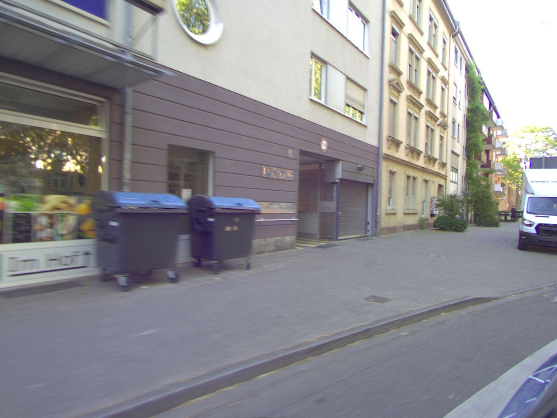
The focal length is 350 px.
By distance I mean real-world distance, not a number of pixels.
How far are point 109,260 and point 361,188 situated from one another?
40.3 feet

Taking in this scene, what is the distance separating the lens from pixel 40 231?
511cm

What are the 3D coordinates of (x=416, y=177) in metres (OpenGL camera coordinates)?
(8.04, 1.76, -20.60)

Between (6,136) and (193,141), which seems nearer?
(193,141)

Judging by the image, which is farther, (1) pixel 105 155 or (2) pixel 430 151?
(2) pixel 430 151

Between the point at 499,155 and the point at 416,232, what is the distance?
4340 centimetres

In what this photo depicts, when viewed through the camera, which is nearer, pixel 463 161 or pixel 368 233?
pixel 368 233

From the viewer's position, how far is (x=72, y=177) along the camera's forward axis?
603cm

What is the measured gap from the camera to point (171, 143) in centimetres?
696

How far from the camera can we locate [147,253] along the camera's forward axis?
5.25 meters

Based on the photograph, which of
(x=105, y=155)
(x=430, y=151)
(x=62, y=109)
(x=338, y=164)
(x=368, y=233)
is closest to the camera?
(x=105, y=155)

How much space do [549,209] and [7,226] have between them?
16.1 m

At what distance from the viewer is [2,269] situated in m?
4.76

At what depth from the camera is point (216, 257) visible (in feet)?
21.3

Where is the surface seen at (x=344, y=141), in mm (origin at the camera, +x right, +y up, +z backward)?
(2419, 2387, -12806)

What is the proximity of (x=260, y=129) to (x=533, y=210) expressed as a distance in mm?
10985

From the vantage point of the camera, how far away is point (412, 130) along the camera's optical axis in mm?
19693

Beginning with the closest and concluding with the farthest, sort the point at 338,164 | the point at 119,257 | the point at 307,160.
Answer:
the point at 119,257
the point at 338,164
the point at 307,160

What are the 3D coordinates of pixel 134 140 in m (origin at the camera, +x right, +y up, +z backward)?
(-2.63, 1.20, -6.19)

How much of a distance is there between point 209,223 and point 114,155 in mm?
2028

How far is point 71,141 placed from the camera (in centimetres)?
668

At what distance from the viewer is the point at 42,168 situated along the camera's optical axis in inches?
222

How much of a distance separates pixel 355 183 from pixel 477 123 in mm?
23202
